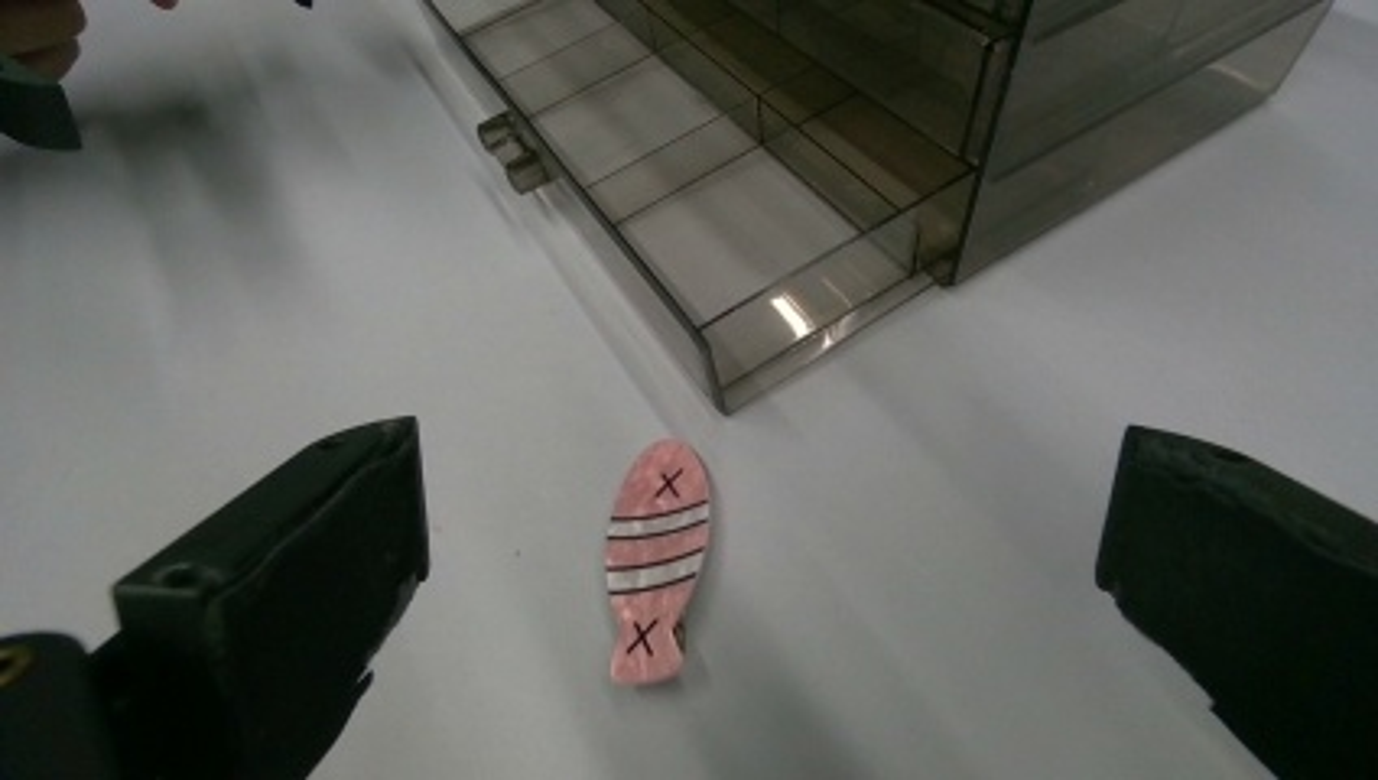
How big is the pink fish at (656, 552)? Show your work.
True span ≈ 5.5 cm
Opposite edges: (656, 443), (656, 680)
Span in the image = 680 - 443 = 237 px
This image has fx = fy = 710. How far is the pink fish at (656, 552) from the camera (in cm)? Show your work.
Distance = focal length · true span / span in the image = 710 · 5.5 / 237 = 16.5 cm
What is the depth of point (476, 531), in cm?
16.9
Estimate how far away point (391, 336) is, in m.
0.208
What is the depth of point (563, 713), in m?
0.143
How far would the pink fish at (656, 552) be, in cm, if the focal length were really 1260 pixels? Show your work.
Distance = focal length · true span / span in the image = 1260 · 5.5 / 237 = 29.2 cm
